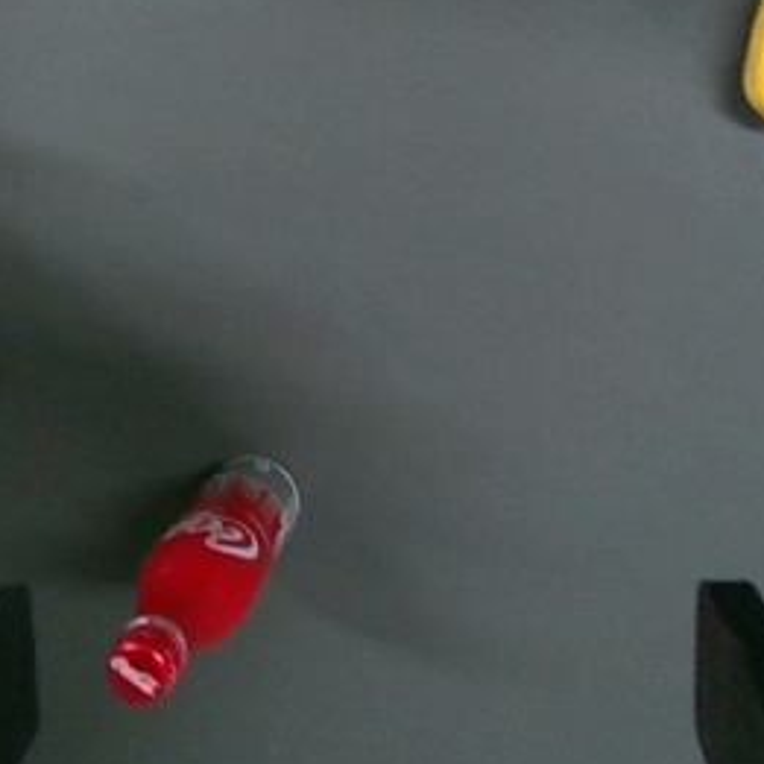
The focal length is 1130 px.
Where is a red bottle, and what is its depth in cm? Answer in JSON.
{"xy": [206, 569], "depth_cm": 50.3}
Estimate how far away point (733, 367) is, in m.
0.60
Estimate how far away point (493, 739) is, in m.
0.64
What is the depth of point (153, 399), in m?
0.63
